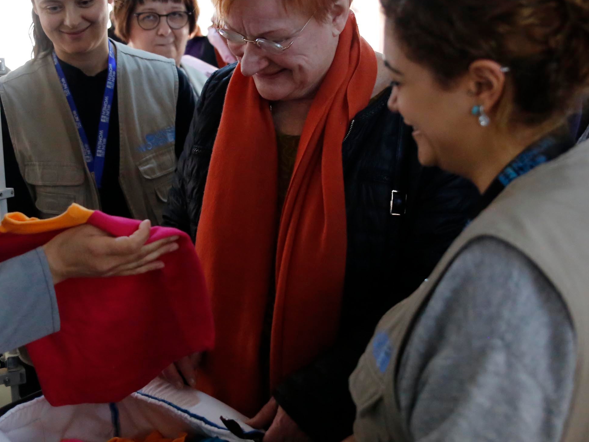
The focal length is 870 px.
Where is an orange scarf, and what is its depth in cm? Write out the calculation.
Position in the image: (294, 237)
Endpoints: (242, 411), (350, 18)
Size in pixels = √((350 − 242)² + (411 − 18)²) = 408 px
Actual size ≈ 52.2 cm
Depth = focal length × actual size / size in pixels = 870 × 52.2 / 408 = 111.3 cm
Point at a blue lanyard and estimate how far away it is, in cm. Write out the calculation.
Position in the image: (105, 116)
Endpoints: (98, 189), (108, 42)
Size in pixels = √((108 − 98)² + (189 − 42)²) = 147 px
Actual size ≈ 26.8 cm
Depth = focal length × actual size / size in pixels = 870 × 26.8 / 147 = 158.6 cm
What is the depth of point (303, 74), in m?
1.07
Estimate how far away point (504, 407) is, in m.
0.64
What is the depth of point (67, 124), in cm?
159.2
